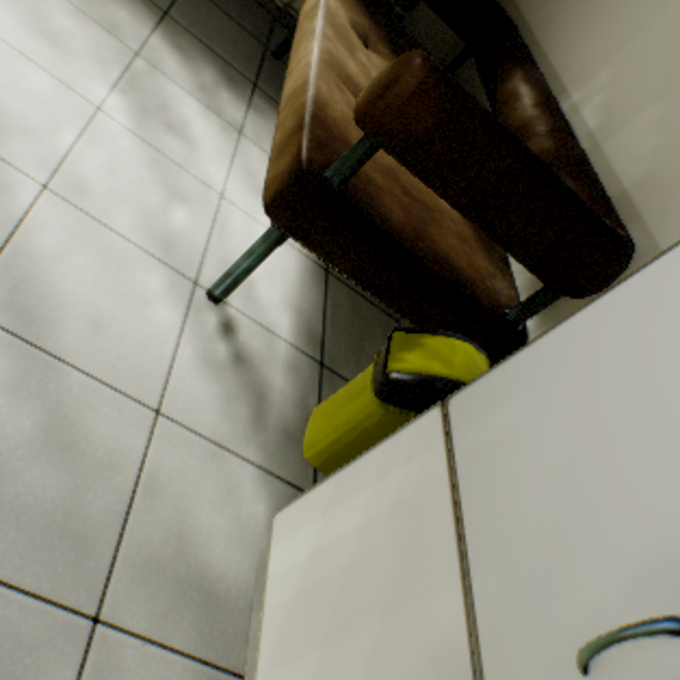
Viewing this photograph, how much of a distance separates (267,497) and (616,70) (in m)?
2.03

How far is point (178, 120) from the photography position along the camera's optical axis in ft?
8.26

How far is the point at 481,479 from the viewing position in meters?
1.18

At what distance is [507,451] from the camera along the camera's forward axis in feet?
3.83

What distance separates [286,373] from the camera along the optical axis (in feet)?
7.04

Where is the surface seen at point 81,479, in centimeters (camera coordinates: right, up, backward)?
(-54, -28, -148)

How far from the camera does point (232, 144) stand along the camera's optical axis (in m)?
2.70

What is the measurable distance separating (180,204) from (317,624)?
1.41 meters

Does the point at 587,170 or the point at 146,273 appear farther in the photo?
the point at 587,170

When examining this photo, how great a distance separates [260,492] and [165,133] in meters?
1.34

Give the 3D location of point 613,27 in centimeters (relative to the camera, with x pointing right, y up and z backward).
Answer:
(112, 128, -272)

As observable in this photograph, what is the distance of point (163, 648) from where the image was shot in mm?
1417

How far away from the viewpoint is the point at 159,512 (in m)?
1.57

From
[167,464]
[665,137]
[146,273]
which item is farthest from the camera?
[665,137]

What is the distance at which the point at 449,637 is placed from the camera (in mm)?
1074

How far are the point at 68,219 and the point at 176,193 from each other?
18.9 inches

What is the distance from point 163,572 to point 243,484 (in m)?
0.34

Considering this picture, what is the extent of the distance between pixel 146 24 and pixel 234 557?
2.19 metres

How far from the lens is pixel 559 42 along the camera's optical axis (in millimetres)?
3005

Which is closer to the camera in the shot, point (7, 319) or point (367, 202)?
point (7, 319)

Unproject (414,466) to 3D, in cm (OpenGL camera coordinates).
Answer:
(14, -23, -133)

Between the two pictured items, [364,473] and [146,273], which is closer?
[364,473]

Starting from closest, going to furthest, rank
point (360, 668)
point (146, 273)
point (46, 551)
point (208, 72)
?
point (360, 668) → point (46, 551) → point (146, 273) → point (208, 72)
